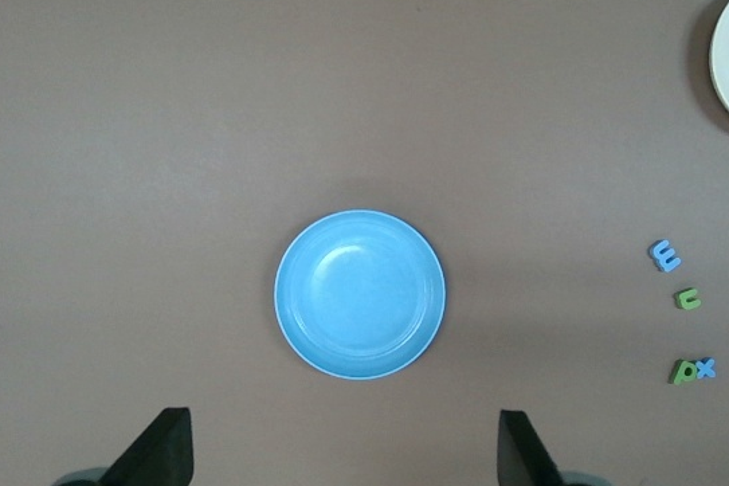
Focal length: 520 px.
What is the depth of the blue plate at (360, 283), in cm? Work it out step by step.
True size: about 19.9 cm
Opposite edges: (275, 294), (445, 294)
Apparent size = 445 - 275 = 170 px
Distance from the camera = focal length * true size / apparent size = 520 * 19.9 / 170 = 60.9 cm
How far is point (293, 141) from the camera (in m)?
0.620
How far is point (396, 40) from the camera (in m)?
0.620
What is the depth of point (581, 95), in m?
0.634
